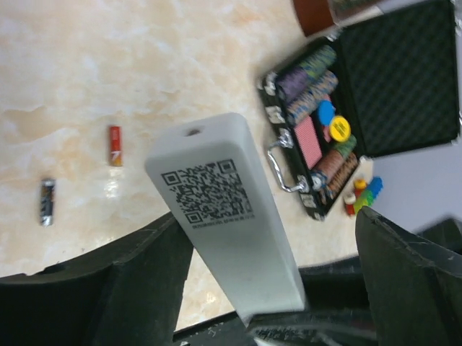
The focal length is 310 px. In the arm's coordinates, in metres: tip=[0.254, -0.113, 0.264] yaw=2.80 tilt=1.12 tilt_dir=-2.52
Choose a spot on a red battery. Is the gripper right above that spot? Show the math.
Red battery: pixel (114, 129)
Spot straight below the gripper: (82, 185)
Gap right in the image ≈ 0.030 m
Gap up in the image ≈ 0.059 m
Image right, in the arm's axes = (cos(yaw), sin(yaw)) = (cos(2.80), sin(2.80)) = (-0.942, 0.335)
Image up, in the arm's axes = (-sin(yaw), cos(yaw)) = (-0.335, -0.942)
Move = gap right × image right + gap up × image up = 0.030 × (-0.942, 0.335) + 0.059 × (-0.335, -0.942) = (-0.048, -0.046) m
New position = tip + move = (0.254, -0.113) + (-0.048, -0.046) = (0.206, -0.159) m
Length of the move = √((-0.048)² + (-0.046)²) = 0.066 m
Lined up (within 0.02 m)? 0.066 ≥ 0.02, so no
